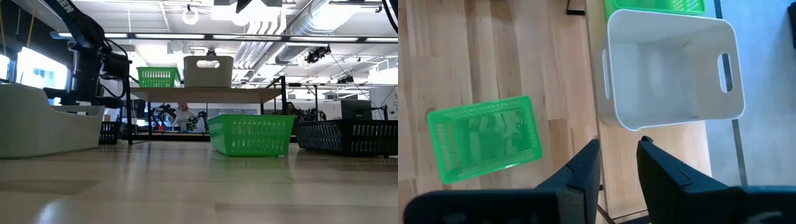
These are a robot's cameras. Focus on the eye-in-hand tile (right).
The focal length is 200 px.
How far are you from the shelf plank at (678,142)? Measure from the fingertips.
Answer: 26.0 centimetres
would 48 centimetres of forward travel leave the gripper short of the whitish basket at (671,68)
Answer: no
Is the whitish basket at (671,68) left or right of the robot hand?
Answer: right
